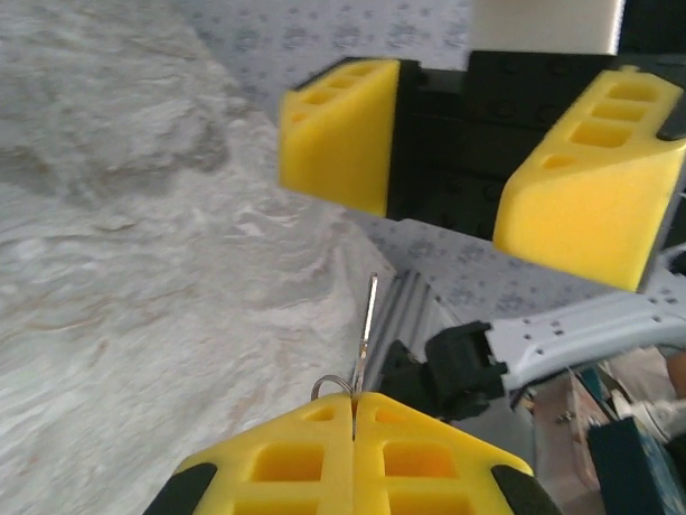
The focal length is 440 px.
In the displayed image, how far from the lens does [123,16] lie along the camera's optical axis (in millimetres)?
560

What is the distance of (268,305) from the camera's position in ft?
1.562

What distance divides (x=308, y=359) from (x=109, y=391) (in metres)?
0.214

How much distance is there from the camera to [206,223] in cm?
47.1

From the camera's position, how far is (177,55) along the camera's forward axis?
0.605m

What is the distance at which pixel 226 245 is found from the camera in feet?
1.561

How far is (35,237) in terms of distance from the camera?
32.5 centimetres

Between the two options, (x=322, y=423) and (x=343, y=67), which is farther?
(x=343, y=67)

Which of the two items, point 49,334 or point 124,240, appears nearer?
point 49,334

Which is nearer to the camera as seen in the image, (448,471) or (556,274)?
(448,471)

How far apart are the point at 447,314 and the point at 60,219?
0.622 m

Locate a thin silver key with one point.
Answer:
(367, 327)

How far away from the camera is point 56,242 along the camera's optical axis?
1.103 ft

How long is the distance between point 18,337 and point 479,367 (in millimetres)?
375

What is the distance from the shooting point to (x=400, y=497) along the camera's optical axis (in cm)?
5.9

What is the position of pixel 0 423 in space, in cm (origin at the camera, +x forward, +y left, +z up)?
(25.3, 20.1, -9.7)

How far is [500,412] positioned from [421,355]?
0.773ft

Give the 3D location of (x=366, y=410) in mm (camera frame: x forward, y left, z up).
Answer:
(82, -4, -29)
